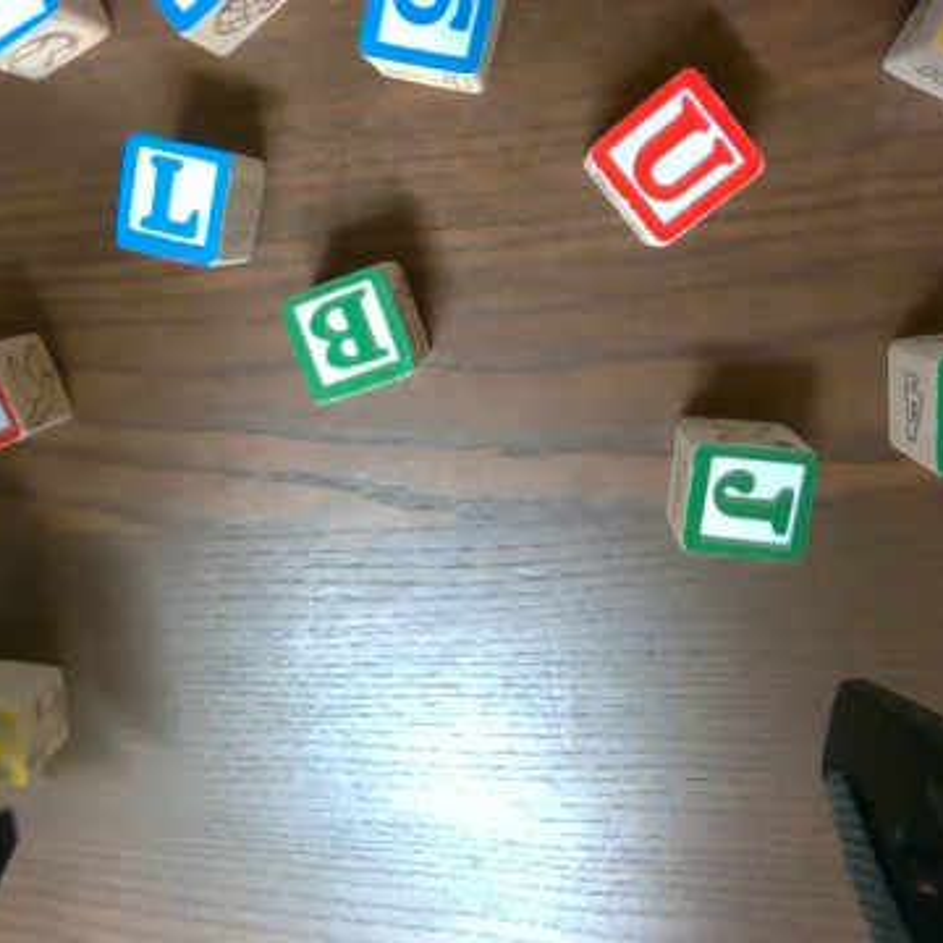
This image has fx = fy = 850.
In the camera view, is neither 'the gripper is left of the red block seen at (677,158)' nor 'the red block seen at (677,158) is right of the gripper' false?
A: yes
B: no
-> A: yes
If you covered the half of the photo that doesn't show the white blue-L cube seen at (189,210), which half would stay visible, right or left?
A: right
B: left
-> B: left
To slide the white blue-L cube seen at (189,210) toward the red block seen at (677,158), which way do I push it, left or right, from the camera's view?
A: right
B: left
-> A: right
